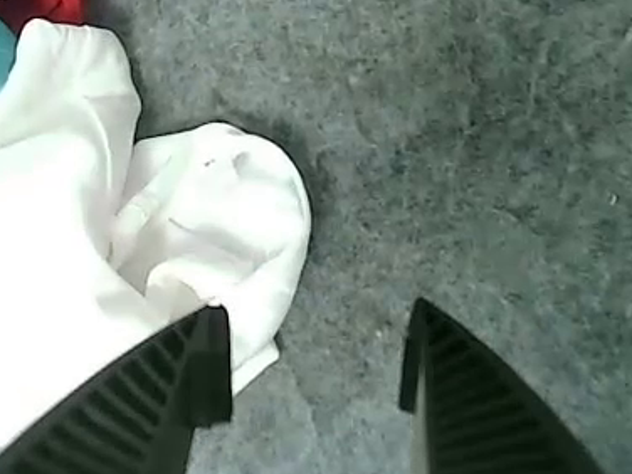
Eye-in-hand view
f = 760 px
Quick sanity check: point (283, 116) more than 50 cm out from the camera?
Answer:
No
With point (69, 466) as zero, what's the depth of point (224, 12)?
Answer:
15.0 cm
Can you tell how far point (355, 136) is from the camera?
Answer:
24.0 cm
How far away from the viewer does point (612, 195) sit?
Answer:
23.4 cm
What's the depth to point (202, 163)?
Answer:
24.1 cm
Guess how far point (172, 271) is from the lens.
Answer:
23.8 cm
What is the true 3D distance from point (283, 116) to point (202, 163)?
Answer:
3.0 cm
